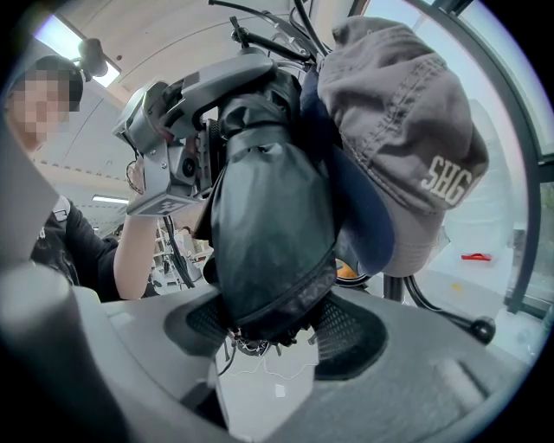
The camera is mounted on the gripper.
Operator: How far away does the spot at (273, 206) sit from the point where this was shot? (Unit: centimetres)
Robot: About 7.7 cm.
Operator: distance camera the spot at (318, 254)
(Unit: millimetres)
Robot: About 76 mm.
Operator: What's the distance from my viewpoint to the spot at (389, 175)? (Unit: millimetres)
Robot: About 71 mm.
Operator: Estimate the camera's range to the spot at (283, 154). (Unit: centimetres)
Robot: About 8.3 cm.
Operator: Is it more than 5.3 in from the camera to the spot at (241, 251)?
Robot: No.
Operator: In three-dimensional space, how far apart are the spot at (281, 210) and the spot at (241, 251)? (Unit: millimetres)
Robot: About 34 mm.
